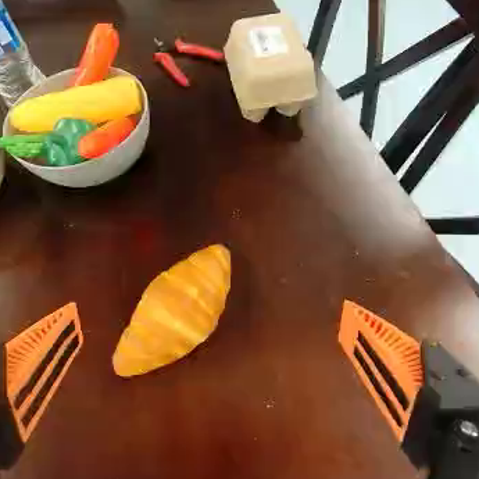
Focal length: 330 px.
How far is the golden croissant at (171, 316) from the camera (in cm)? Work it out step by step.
Real size ≈ 13.6 cm
Edge pixels: (116, 372), (229, 259)
Size in the image = sqrt((229 - 116)^2 + (372 - 259)^2) = 160 px
Depth = focal length * real size / size in the image = 330 * 13.6 / 160 = 28.1 cm
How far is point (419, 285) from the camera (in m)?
0.309
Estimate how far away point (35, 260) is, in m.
0.364
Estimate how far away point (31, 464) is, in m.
0.269
